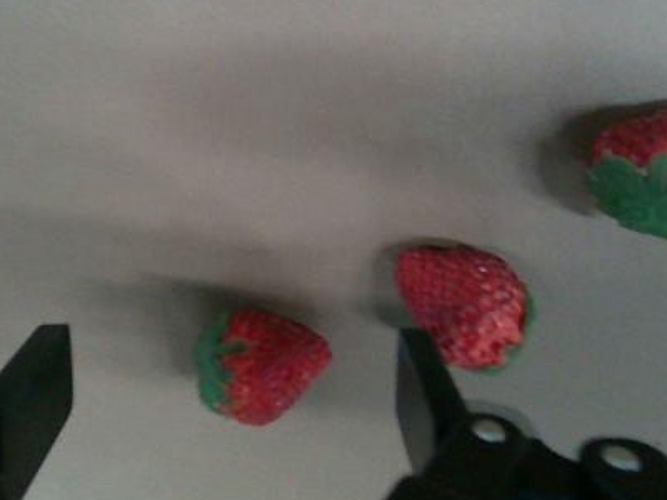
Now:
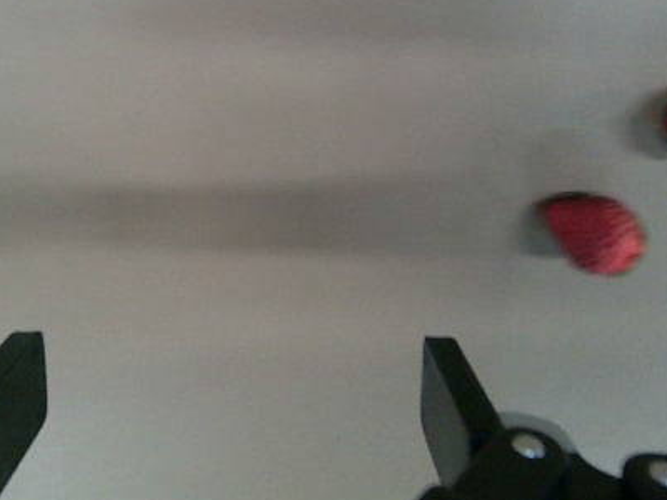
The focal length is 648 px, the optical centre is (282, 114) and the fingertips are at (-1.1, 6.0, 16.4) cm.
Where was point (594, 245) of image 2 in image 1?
[448, 317]
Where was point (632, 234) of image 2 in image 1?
[508, 309]
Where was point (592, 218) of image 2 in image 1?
[451, 277]
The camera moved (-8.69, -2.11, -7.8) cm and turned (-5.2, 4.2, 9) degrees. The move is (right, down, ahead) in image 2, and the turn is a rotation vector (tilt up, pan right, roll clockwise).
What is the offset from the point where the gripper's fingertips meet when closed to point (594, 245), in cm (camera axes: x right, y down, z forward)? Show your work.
Same point in image 1: (448, 317)
Lens distortion: small
With the camera's turn undone = (448, 317) rotated by (5.2, -4.2, -9) degrees = (419, 228)
Shift in x = 419 - 594 = -175 px
Pixels from centre = 419 - 282 = 137 px
Depth = (focal length · move right - pixels from centre · move ahead) / shift = (648 · (-8.69) - 137 · (-7.8)) / (-175) = (-5631.12 - (-1068.6)) / (-175) = -4562.52 / (-175) = 26.1 cm
Right of the camera ≈ 12.7 cm
Down from the camera ≈ 5.4 cm
Offset = (right, down, depth) - fingertips = (12.7, 5.4, 26.1) - (-1.1, 6.0, 16.4) = (13.8, -0.6, 9.7) cm
Is that point where the fingertips would close? no
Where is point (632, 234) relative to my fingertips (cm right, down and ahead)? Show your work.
Same point in image 1: (508, 309)
Lens distortion: small
With the camera's turn undone = (508, 309) rotated by (5.2, -4.2, -9) degrees = (474, 211)
Shift in x = 474 - 632 = -158 px
Pixels from centre = 474 - 282 = 192 px
Depth = (focal length · move right - pixels from centre · move ahead) / shift = (648 · (-8.69) - 192 · (-7.8)) / (-158) = (-5631.12 - (-1497.6)) / (-158) = -4133.52 / (-158) = 26.2 cm
Right of the camera ≈ 14.4 cm
Down from the camera ≈ 4.9 cm
Offset = (right, down, depth) - fingertips = (14.4, 4.9, 26.2) - (-1.1, 6.0, 16.4) = (15.5, -1.1, 9.8) cm
Is that point where the fingertips would close? no
